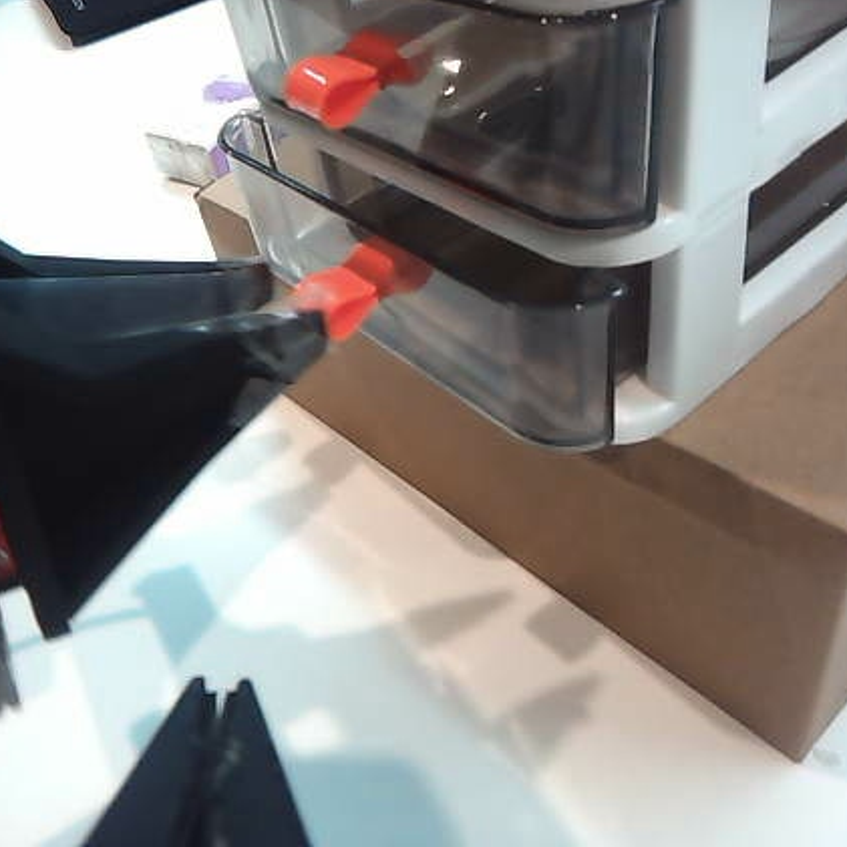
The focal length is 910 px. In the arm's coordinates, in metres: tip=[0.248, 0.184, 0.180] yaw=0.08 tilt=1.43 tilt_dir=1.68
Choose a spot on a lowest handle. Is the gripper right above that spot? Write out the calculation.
Lowest handle: pixel (339, 302)
Where the gripper would land: below the picture
Error right in the picture ~ 0.006 m
Error up in the picture ~ 0.125 m
Picture right, in the arm's axes = (cos(yaw), sin(yaw)) = (cos(0.08), sin(0.08)) = (0.997, 0.080)
Picture up, in the arm's axes = (-sin(yaw), cos(yaw)) = (-0.080, 0.997)
Move = error right * picture right + error up * picture up = 0.006 * (0.997, 0.080) + 0.125 * (-0.080, 0.997) = (-0.004, 0.125) m
New position = tip + move = (0.248, 0.184) + (-0.004, 0.125) = (0.244, 0.309) m
Length of the move = sqrt((-0.004)**2 + 0.125**2) = 0.125 m
Lined up (within 0.02 m)? 0.125 >= 0.02, so no
